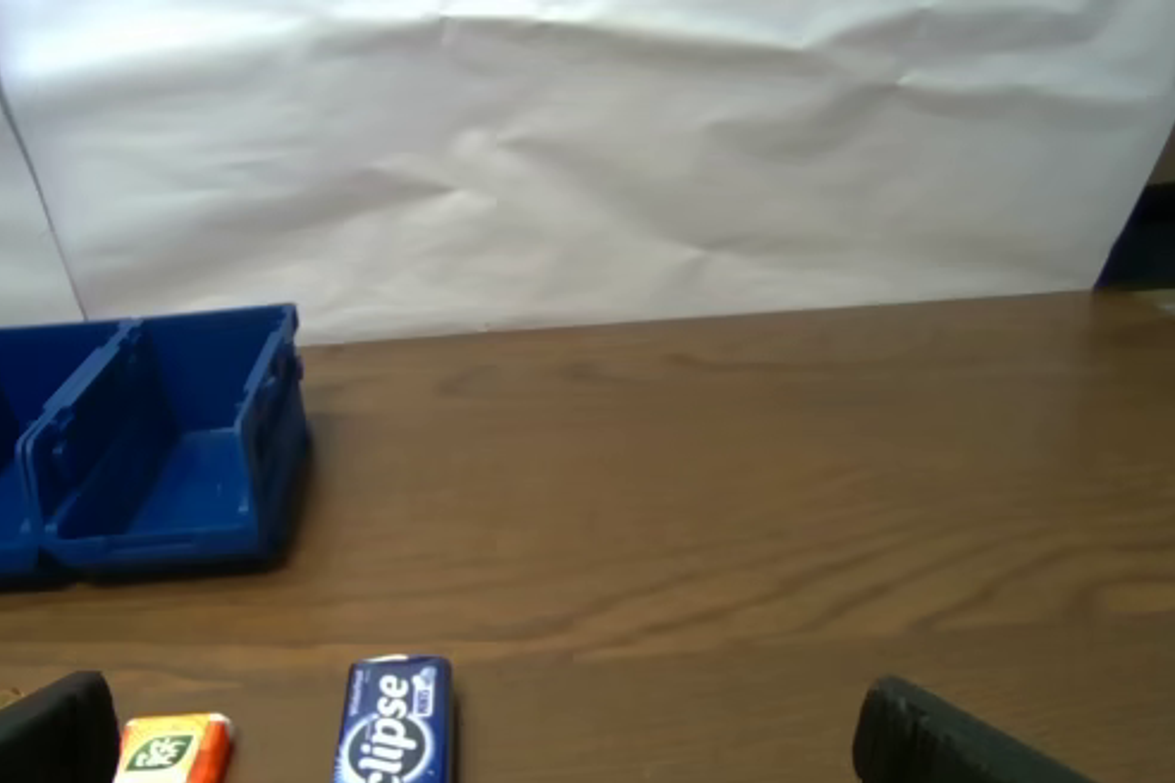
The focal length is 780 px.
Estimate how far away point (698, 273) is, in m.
0.598
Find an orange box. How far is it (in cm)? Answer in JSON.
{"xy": [163, 777], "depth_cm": 26.6}
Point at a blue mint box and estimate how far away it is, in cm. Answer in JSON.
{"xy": [390, 753], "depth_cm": 26.1}
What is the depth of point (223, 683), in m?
0.324
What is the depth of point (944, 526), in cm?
38.5
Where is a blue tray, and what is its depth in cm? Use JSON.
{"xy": [46, 454], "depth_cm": 35.2}
